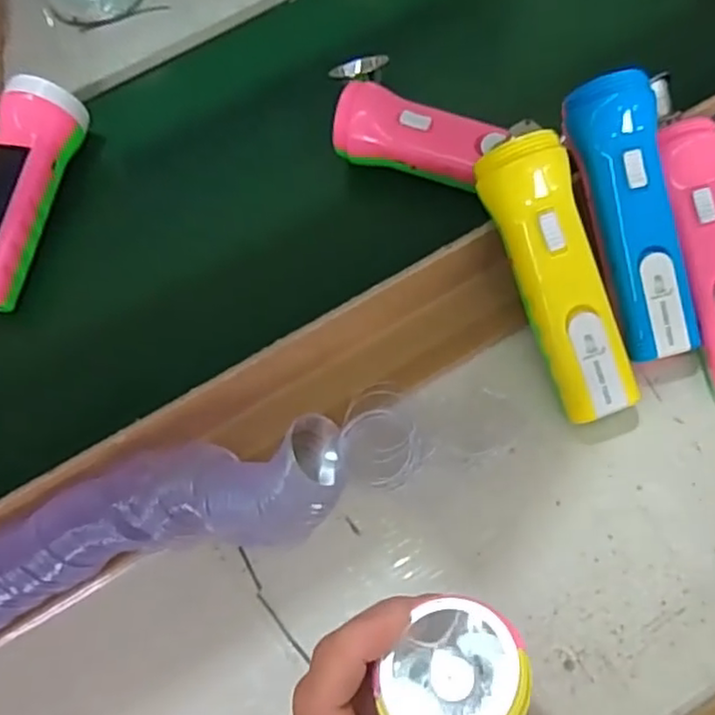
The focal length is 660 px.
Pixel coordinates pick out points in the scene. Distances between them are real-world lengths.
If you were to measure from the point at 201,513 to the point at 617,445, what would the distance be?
239 millimetres

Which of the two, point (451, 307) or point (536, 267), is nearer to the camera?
point (536, 267)

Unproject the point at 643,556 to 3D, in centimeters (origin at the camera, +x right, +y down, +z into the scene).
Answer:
(16.1, 11.2, 34.5)

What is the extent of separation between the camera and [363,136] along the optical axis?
0.464m

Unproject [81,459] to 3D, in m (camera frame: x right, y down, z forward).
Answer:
(-0.145, 0.057, 0.372)

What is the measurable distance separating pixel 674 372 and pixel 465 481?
0.475ft

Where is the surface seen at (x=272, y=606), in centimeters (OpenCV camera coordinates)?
(-4.7, 14.1, 36.8)

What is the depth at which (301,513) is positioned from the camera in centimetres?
37.1

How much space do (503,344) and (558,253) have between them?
0.079 m

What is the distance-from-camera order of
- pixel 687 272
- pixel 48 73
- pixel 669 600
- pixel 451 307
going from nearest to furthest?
pixel 669 600 < pixel 687 272 < pixel 451 307 < pixel 48 73

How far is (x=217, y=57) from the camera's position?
595 millimetres

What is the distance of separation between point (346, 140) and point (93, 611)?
1.090ft

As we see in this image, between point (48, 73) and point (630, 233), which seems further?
point (48, 73)

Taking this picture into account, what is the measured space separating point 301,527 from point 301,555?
21 millimetres

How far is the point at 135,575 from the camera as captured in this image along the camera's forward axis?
14.93 inches

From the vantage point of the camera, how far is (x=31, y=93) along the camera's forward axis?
51.3 centimetres

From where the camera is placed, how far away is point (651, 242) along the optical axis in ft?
1.199

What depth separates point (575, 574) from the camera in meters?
0.348

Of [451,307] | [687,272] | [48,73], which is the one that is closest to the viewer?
[687,272]

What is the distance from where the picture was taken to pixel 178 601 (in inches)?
14.61

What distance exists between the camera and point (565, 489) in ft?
1.205

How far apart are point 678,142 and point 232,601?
373mm
